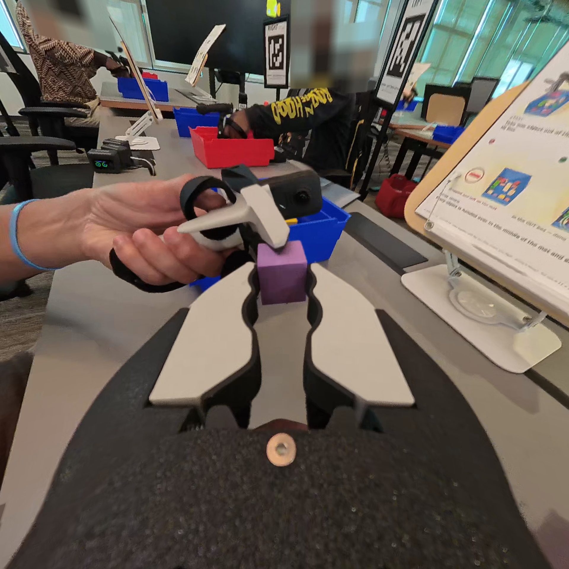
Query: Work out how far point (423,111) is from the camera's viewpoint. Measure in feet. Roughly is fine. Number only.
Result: 8
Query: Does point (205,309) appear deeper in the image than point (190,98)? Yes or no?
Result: no
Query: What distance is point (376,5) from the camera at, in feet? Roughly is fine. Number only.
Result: 14
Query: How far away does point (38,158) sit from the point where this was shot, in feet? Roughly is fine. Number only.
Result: 8
